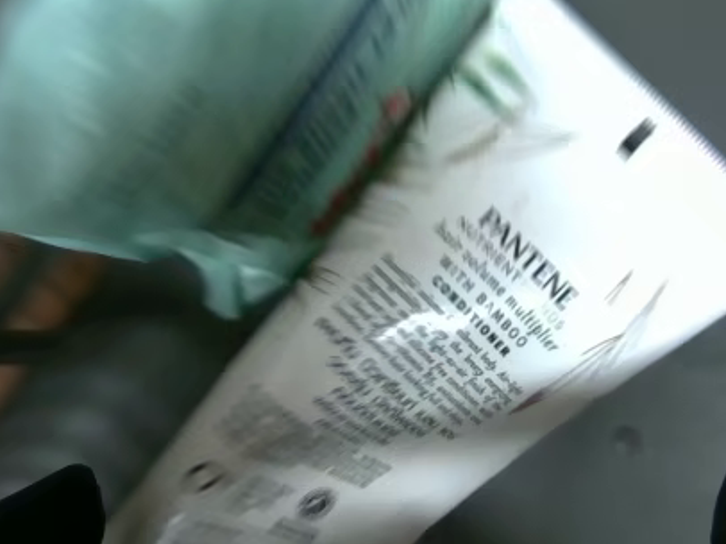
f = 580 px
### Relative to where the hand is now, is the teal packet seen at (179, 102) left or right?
left

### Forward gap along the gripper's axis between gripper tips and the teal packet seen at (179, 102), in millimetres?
about 14 mm

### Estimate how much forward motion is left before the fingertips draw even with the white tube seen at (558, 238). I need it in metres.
about 0.029 m

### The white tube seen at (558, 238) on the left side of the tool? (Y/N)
N

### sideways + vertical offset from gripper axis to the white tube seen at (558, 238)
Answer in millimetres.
right 30 mm; up 35 mm

